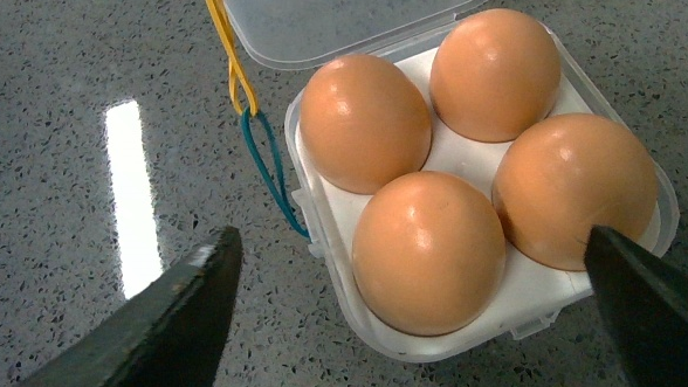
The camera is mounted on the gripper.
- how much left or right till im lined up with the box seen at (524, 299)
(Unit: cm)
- Right 3.5 cm.
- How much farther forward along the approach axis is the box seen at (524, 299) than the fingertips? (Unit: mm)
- 11 mm.
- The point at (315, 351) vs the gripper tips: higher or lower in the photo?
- Lower.
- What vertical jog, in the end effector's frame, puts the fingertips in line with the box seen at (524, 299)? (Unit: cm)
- Down 3.2 cm.
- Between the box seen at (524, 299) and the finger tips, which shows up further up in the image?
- The finger tips.
